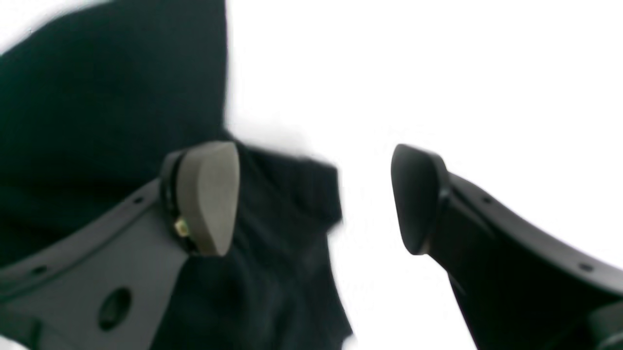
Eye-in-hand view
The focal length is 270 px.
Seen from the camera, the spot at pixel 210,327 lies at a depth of 18.5 centimeters.
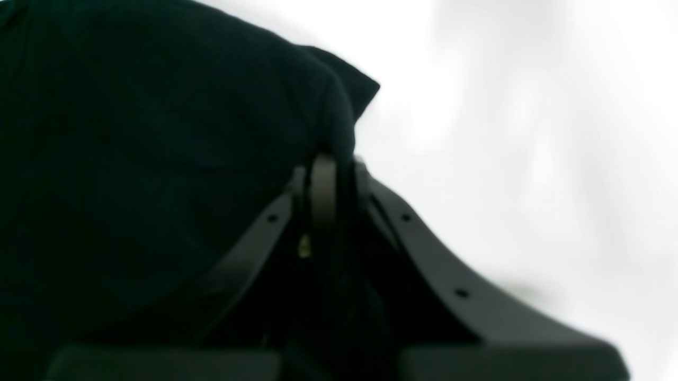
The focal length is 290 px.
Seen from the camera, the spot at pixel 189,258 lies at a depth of 13.5 centimeters.
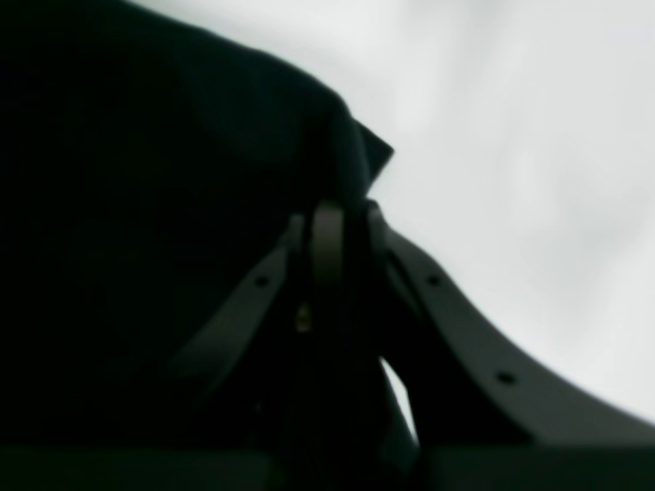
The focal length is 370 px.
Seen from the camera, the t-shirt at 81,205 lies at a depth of 14.9 centimeters.
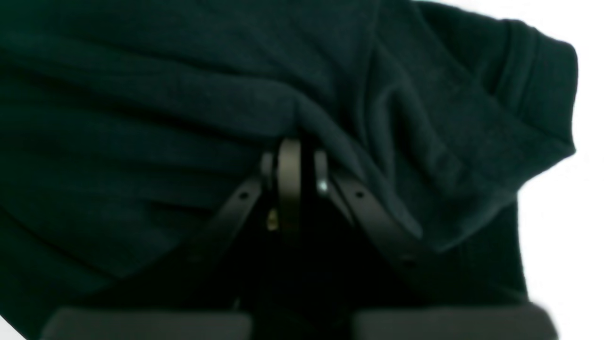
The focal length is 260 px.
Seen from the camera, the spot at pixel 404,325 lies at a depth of 3.7 centimeters.
